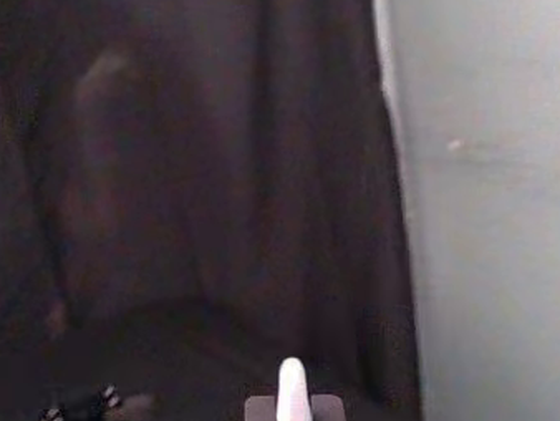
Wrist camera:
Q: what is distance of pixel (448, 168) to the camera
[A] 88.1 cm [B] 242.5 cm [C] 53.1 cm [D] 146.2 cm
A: [A]
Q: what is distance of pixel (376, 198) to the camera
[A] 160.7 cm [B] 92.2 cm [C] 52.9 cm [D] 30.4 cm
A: [B]
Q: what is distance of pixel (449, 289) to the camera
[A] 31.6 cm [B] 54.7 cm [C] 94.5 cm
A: [C]
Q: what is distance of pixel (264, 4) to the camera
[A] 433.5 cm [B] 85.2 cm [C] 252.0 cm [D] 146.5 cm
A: [B]
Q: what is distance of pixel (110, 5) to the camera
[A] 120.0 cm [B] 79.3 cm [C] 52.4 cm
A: [B]
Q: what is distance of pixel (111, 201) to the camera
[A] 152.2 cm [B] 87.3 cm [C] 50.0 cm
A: [B]
